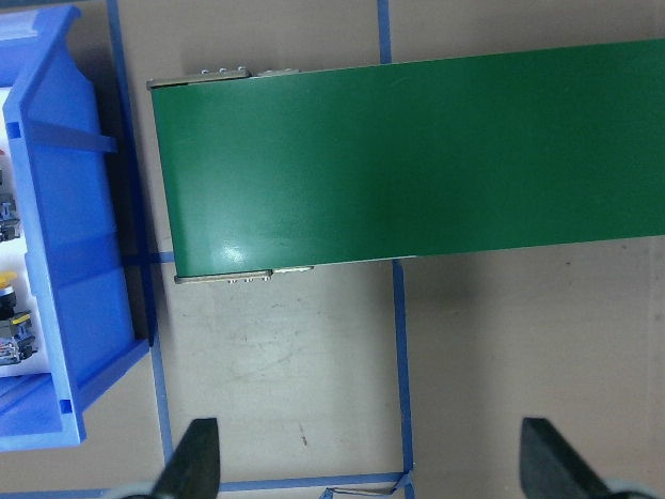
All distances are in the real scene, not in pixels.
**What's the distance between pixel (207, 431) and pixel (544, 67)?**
Around 364 mm

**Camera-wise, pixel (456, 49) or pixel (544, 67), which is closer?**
Pixel (544, 67)

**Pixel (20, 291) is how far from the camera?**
Around 446 mm

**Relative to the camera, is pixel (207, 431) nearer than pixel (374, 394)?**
Yep

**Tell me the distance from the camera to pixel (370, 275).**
Around 470 mm

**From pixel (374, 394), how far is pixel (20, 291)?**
Around 341 mm

